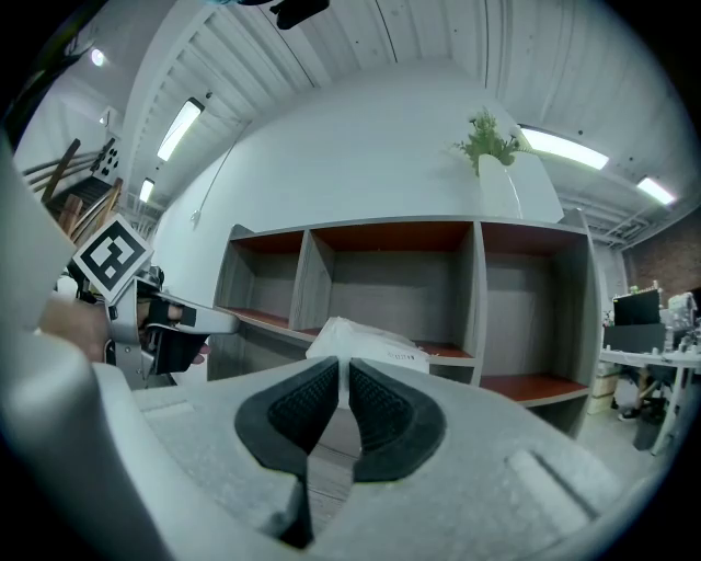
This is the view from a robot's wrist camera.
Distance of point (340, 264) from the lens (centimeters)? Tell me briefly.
The camera is 43.1 centimeters from point (340, 264).
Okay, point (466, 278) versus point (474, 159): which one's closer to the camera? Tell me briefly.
The nearer one is point (466, 278).
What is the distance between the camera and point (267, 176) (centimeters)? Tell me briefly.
67.9 centimeters.
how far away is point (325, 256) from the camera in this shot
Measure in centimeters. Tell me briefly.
Approximately 39.0 centimeters.
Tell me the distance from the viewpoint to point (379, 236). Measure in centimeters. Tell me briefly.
That's 31.9 centimeters.
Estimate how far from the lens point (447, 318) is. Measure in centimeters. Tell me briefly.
31.4 centimeters, roughly.
